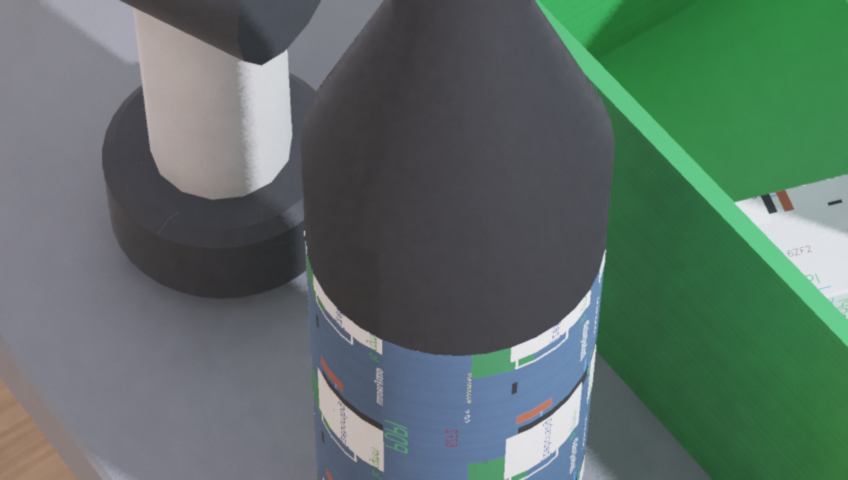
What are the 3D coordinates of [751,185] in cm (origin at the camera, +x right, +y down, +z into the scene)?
(10.5, -1.8, 89.0)

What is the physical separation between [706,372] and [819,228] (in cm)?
7.0

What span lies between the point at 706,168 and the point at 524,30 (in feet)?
0.919

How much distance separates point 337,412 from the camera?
726mm

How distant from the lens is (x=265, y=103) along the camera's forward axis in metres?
0.819

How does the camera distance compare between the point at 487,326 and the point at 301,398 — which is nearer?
the point at 487,326

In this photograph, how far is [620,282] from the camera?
2.674 ft

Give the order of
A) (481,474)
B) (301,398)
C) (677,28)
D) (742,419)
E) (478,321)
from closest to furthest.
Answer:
(478,321) → (481,474) → (742,419) → (301,398) → (677,28)

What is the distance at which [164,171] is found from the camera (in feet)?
2.783

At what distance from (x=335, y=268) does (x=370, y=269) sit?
0.63 inches

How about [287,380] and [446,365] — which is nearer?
[446,365]

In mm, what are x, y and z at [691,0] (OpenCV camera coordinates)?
(90, -81, 931)

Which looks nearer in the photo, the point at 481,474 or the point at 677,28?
the point at 481,474

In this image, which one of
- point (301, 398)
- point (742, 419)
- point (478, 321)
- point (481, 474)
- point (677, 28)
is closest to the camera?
point (478, 321)

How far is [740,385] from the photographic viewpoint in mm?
780

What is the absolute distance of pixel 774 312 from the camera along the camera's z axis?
0.740 metres

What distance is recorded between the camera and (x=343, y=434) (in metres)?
0.731

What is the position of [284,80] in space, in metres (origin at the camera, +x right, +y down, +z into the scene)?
(-0.042, -0.048, 0.826)

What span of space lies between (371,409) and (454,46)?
0.423 ft

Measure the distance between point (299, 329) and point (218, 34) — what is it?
0.133 m

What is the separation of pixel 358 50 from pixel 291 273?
0.229 m

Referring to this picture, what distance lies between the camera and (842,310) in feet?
2.730

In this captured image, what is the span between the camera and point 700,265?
764 mm
